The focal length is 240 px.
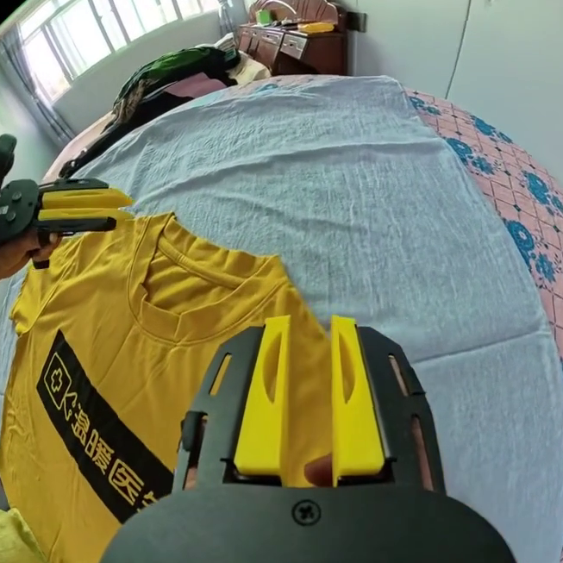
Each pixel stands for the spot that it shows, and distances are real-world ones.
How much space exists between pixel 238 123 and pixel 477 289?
0.477 m

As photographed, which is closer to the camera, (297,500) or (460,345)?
(297,500)

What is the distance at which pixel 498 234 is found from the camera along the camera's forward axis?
8.73 inches

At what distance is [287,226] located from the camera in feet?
0.905

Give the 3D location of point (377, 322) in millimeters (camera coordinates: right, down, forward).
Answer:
(87, 35, 206)

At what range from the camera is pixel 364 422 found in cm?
6.1

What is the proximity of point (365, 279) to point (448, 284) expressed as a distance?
88 mm

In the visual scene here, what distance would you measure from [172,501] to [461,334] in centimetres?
24.6

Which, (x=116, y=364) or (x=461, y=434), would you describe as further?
(x=116, y=364)

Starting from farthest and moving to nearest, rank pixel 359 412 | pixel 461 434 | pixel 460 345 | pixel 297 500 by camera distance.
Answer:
pixel 460 345 → pixel 461 434 → pixel 359 412 → pixel 297 500

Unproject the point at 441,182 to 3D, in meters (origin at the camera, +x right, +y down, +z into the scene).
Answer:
(0.211, -0.146, 0.274)

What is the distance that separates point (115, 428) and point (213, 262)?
0.219 m

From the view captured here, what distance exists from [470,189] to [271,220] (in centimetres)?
27.3

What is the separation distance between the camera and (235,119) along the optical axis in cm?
43.2

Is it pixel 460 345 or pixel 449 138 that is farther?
pixel 449 138

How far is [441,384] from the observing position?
167 millimetres

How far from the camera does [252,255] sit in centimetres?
25.9

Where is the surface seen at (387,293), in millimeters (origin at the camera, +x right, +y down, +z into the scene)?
(101, 9, 217)

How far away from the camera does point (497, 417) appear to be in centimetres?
13.8

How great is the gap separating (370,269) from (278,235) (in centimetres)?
10.7

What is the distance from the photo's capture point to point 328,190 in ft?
0.959

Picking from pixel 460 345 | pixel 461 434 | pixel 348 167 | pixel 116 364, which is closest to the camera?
pixel 461 434

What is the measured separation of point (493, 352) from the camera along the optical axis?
16.7 centimetres
